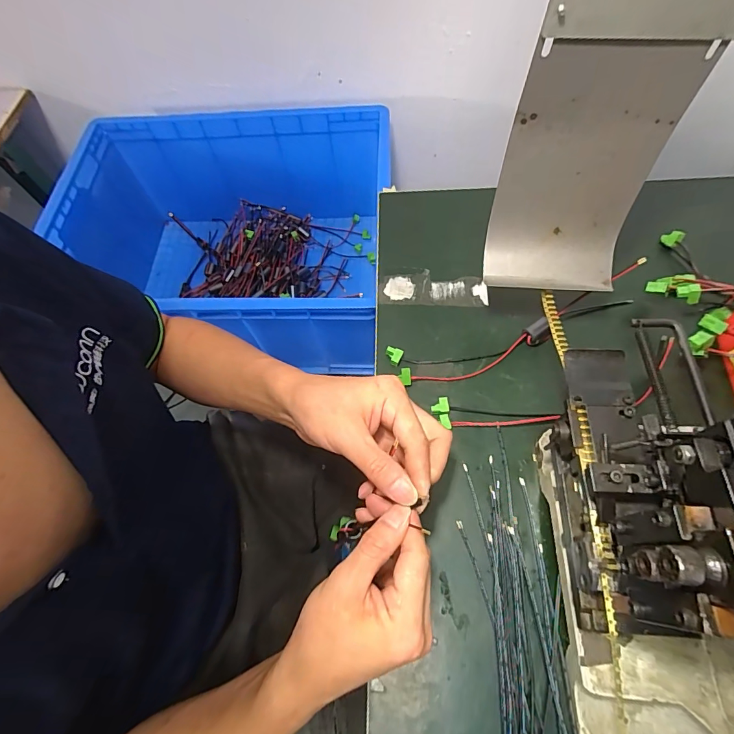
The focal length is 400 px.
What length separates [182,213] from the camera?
880mm

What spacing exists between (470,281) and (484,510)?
258 millimetres

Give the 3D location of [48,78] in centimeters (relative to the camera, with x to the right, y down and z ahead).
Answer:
(-57.6, -52.1, 72.6)

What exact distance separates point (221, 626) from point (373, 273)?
2.030ft

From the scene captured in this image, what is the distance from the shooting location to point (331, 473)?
52.8 centimetres

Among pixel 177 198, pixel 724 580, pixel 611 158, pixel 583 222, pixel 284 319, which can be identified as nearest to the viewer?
pixel 724 580

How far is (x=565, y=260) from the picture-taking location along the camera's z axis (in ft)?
1.25

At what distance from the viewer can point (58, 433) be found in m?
0.25

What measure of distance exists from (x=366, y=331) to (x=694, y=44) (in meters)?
0.41

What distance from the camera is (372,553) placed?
10.44 inches

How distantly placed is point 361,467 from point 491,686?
200 millimetres

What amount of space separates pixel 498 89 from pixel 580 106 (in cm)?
47.7

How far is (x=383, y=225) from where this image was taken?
0.53 meters

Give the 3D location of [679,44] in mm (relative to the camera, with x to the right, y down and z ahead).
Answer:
(199, -205, 256)

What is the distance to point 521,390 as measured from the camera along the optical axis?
416 mm

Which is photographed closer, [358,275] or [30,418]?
[30,418]

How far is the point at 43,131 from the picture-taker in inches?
30.50

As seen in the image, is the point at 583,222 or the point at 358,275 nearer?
the point at 583,222

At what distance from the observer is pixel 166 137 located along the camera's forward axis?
730 millimetres

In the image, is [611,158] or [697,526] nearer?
[697,526]

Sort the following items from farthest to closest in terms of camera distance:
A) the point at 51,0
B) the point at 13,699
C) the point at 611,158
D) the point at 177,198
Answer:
the point at 177,198
the point at 51,0
the point at 611,158
the point at 13,699

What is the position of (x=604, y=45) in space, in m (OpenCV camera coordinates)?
(0.155, -0.209, 0.261)

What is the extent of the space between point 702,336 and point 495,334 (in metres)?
0.18
